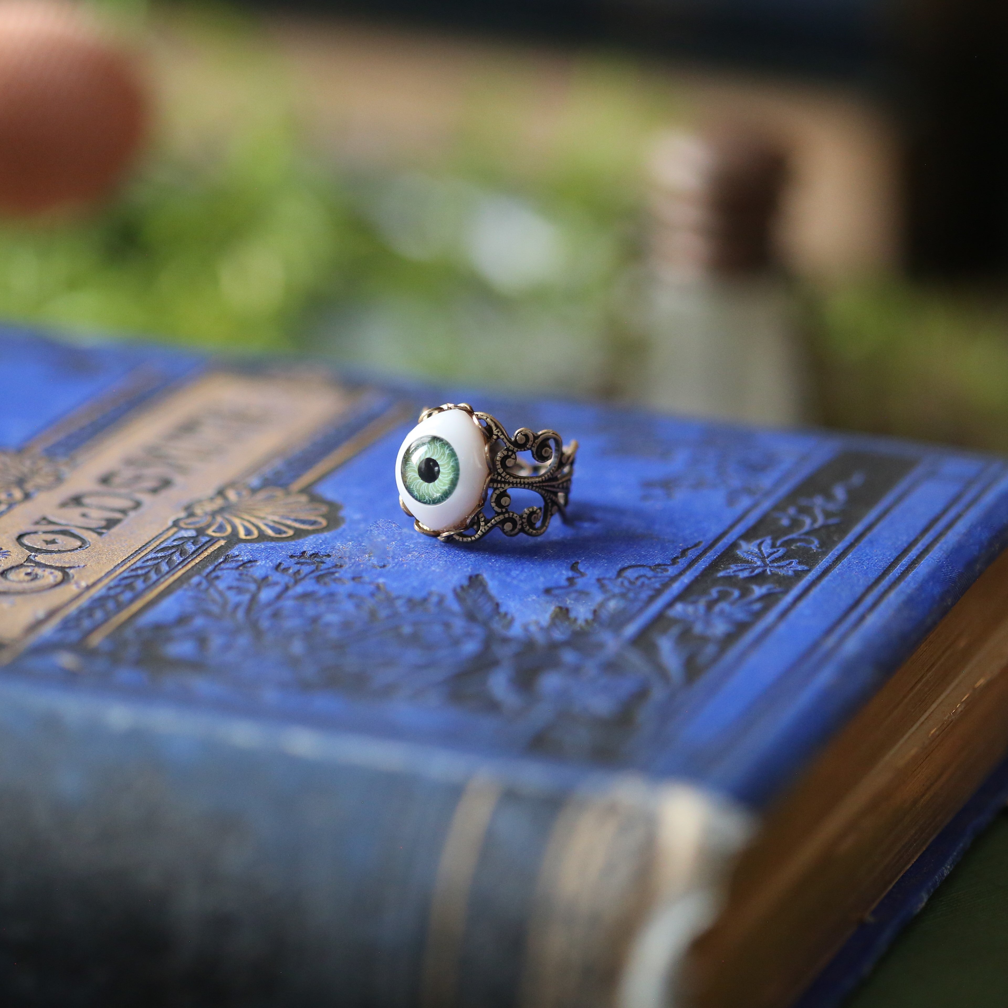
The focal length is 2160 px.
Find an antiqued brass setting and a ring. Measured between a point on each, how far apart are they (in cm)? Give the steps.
Antiqued brass setting: at (510, 479), depth ≈ 27.6 cm
Ring: at (478, 473), depth ≈ 27.2 cm
Difference in the image plane ≈ 0.4 cm
Depth difference = 27.6 - 27.2 = 0.4 cm
Straight-line distance = √(difference in the image plane² + depth difference²) = √(0.4² + 0.4²) = 0.6 cm
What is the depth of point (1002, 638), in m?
0.283
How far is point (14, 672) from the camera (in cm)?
24.3
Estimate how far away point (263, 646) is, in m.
0.249
